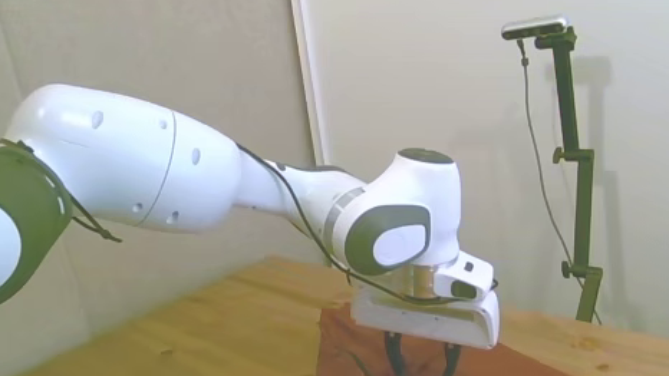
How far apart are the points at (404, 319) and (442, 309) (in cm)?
5.7
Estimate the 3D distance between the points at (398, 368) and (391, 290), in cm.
12.7
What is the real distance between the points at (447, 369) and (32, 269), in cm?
54.6
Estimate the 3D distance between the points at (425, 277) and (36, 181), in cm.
44.3
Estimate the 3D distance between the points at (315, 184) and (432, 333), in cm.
25.1
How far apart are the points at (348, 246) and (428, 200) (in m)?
0.11
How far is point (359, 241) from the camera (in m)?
0.62
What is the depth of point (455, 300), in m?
0.71
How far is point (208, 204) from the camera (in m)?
0.50
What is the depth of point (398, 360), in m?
0.80
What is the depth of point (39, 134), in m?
0.43
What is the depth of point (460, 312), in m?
0.73
